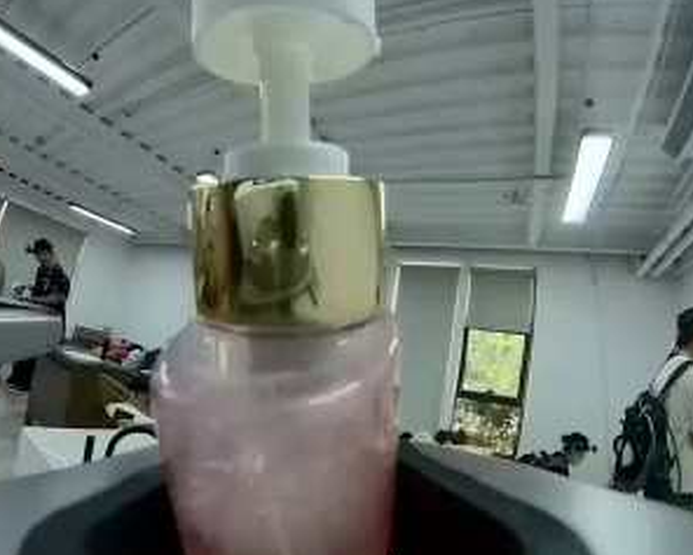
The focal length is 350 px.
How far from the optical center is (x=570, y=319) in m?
3.37

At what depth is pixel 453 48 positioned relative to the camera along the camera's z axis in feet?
5.58

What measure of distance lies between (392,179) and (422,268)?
1.47m

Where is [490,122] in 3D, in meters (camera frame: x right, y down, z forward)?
(0.977, -1.028, 2.210)

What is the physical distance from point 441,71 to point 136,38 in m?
1.93

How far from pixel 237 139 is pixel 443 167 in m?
1.76

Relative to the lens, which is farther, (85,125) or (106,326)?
(106,326)

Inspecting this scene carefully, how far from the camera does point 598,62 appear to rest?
152.3 centimetres

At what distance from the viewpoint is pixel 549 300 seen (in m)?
3.52

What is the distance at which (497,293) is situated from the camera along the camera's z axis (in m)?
3.87

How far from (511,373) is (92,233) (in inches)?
271.24

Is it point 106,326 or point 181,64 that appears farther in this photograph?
point 106,326

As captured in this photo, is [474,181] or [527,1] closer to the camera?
[527,1]

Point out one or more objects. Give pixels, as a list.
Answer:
- pink bottle (272,460)

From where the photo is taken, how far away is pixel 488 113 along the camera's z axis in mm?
2137

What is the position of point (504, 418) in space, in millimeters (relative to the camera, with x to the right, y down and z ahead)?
(1711, 1496, 3545)

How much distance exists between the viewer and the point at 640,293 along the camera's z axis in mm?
3074

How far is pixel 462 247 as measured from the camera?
13.358ft
